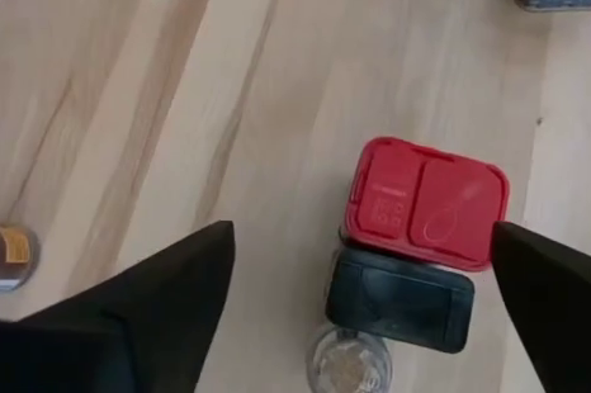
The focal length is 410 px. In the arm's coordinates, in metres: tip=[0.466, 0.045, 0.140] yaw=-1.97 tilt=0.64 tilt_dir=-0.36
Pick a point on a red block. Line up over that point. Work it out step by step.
Red block: at (430, 206)
Where the gripper would land: (353, 252)
Error right in the image ≈ 0.032 m
Error up in the image ≈ 0.019 m
Image right, in the arm's axes = (cos(yaw), sin(yaw)) = (cos(-1.97), sin(-1.97)) = (-0.389, -0.921)
Image up, in the arm's axes = (-sin(yaw), cos(yaw)) = (0.921, -0.389)
Move = error right × image right + error up × image up = 0.032 × (-0.389, -0.921) + 0.019 × (0.921, -0.389) = (0.005, -0.037) m
Target = tip + move = (0.466, 0.045) + (0.005, -0.037) = (0.471, 0.008) m
Distance to move = √(0.005² + (-0.037)²) = 0.037 m
Lined up already (within 0.02 m)? 0.037 ≥ 0.02, so no
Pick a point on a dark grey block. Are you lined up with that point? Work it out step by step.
Dark grey block: at (398, 298)
Where the gripper would land: (353, 252)
Error right in the image ≈ 0.018 m
Error up in the image ≈ -0.019 m
Image right, in the arm's axes = (cos(yaw), sin(yaw)) = (cos(-1.97), sin(-1.97)) = (-0.389, -0.921)
Image up, in the arm's axes = (-sin(yaw), cos(yaw)) = (0.921, -0.389)
Move = error right × image right + error up × image up = 0.018 × (-0.389, -0.921) + (-0.019) × (0.921, -0.389) = (-0.025, -0.009) m
Target = tip + move = (0.466, 0.045) + (-0.025, -0.009) = (0.441, 0.036) m
Distance to move = √((-0.025)² + (-0.009)²) = 0.027 m
Lined up (within 0.02 m)? 0.027 ≥ 0.02, so no
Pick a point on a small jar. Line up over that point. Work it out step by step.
Small jar: at (348, 361)
Where the gripper would land: (353, 252)
Error right in the image ≈ -0.002 m
Error up in the image ≈ -0.046 m
Image right, in the arm's axes = (cos(yaw), sin(yaw)) = (cos(-1.97), sin(-1.97)) = (-0.389, -0.921)
Image up, in the arm's axes = (-sin(yaw), cos(yaw)) = (0.921, -0.389)
Move = error right × image right + error up × image up = -0.002 × (-0.389, -0.921) + (-0.046) × (0.921, -0.389) = (-0.042, 0.020) m
Target = tip + move = (0.466, 0.045) + (-0.042, 0.020) = (0.424, 0.065) m
Distance to move = √((-0.042)² + 0.020²) = 0.047 m
Lined up already (within 0.02 m)? 0.047 ≥ 0.02, so no
